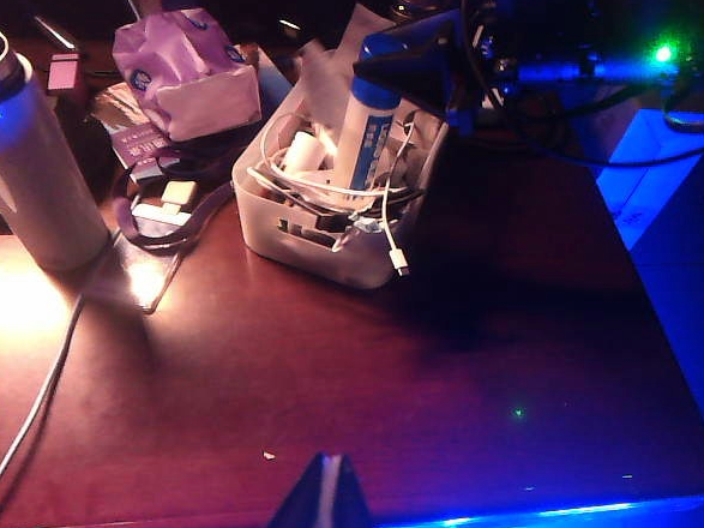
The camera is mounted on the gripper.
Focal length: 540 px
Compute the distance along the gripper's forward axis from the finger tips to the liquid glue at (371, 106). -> 32.5 centimetres
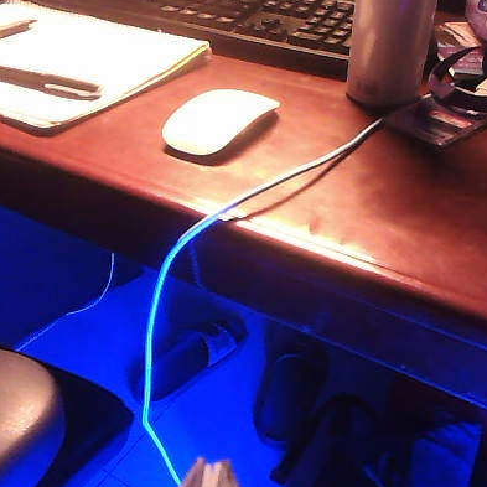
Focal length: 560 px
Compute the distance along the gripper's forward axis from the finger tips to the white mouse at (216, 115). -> 37.6 centimetres
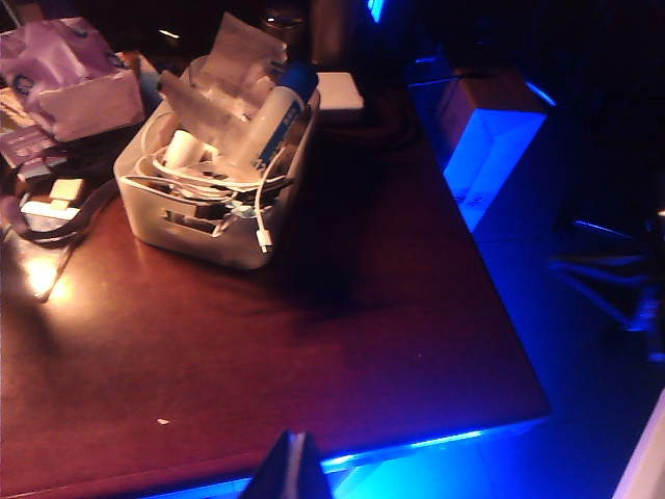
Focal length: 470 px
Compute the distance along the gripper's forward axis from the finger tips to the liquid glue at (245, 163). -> 39.3 centimetres
